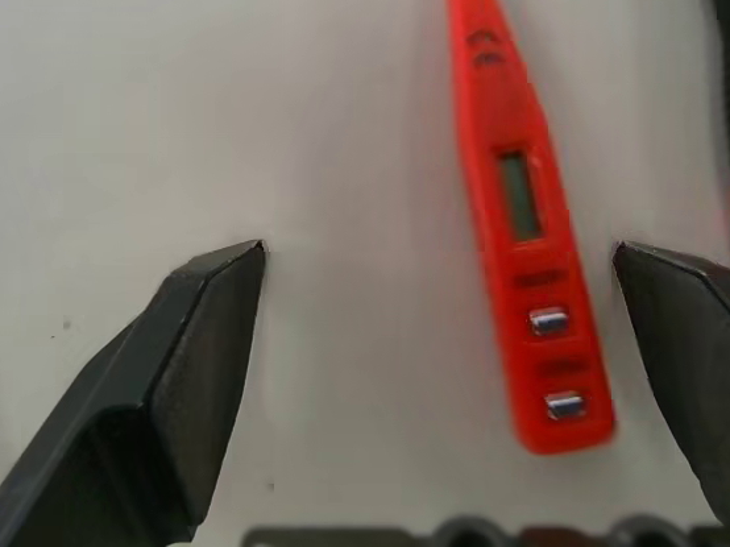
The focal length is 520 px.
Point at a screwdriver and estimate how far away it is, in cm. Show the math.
Pixel: (563, 411)
Endpoints: (469, 191), (557, 172)
Apparent size = √((557 − 469)² + (191 − 172)²) = 90 px
True size ≈ 1.6 cm
Depth = focal length × true size / apparent size = 520 × 1.6 / 90 = 9.2 cm
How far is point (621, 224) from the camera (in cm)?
10.1
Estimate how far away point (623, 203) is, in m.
0.10
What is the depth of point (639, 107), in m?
0.10
